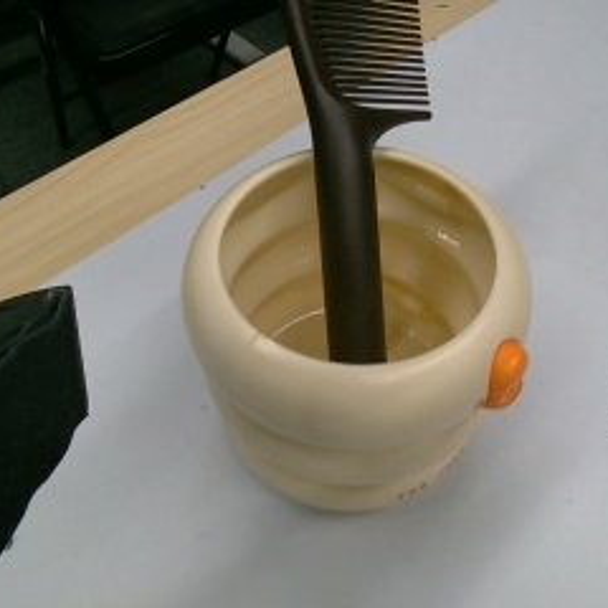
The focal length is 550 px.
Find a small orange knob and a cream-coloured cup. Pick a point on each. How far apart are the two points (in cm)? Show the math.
Small orange knob: pixel (510, 358), depth ≈ 14.0 cm
Cream-coloured cup: pixel (350, 434), depth ≈ 14.2 cm
Offset in the image plane ≈ 4.5 cm
Depth offset = 14.2 - 14.0 = 0.2 cm
Total distance = √(offset in the image plane² + depth offset²) = √(4.5² + 0.2²) = 4.5 cm
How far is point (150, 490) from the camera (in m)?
0.215
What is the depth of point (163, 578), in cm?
19.7
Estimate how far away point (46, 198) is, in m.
0.339
